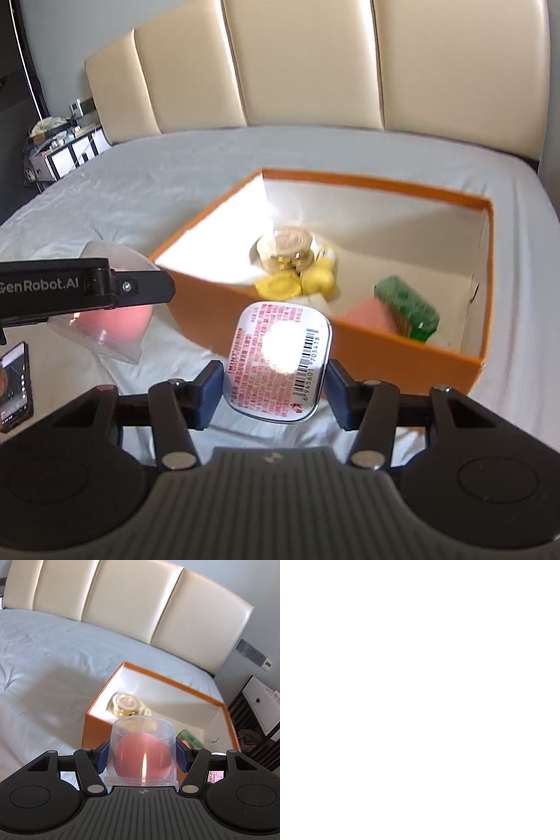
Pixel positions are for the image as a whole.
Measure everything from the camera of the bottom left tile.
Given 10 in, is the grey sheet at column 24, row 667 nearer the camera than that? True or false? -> false
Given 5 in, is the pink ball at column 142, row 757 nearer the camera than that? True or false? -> true
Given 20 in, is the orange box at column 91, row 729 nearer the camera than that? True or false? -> true
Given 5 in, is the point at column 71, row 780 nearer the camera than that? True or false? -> false
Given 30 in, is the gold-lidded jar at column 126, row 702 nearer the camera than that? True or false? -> true
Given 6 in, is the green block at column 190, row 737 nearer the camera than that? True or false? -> false
